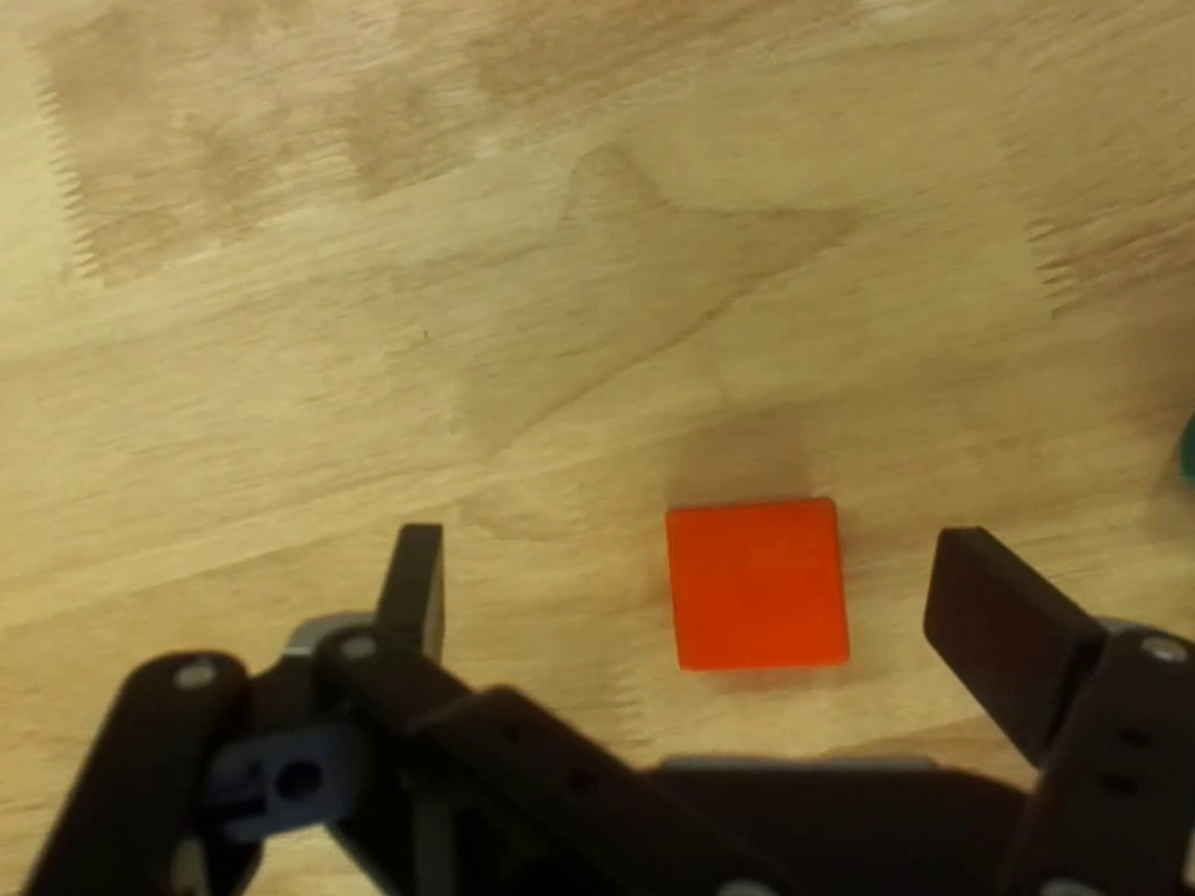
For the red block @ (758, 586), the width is 3 cm.
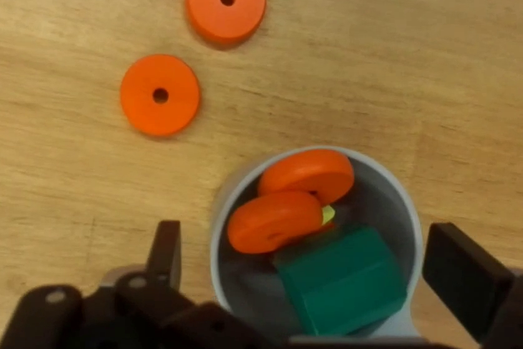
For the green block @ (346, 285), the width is 4 cm.
